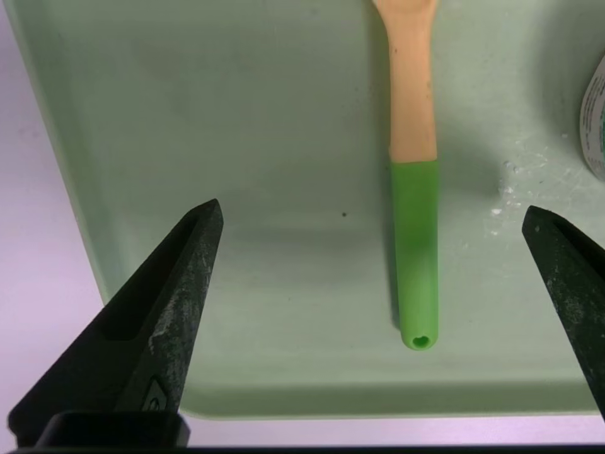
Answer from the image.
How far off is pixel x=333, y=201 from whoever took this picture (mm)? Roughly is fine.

around 141 millimetres

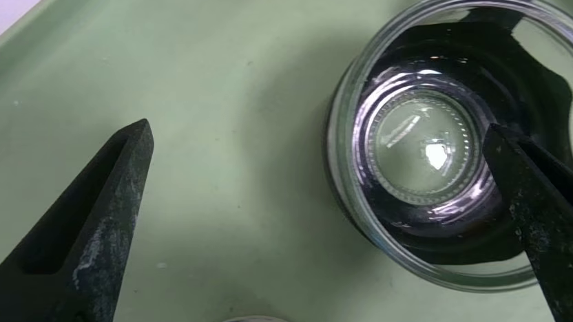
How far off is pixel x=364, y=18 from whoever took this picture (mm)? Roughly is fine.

around 160 millimetres

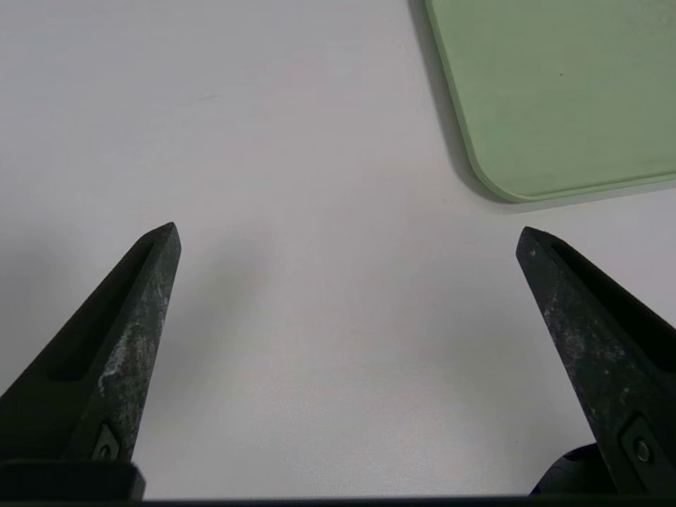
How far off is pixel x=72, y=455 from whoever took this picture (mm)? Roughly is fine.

around 63 millimetres

